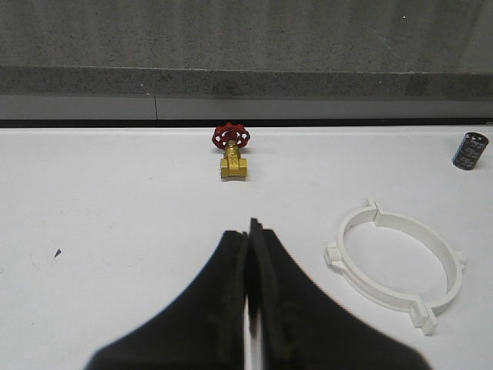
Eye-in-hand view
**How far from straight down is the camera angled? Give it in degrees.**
about 48 deg

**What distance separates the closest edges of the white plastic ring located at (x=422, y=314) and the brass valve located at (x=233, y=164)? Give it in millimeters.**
about 134 mm

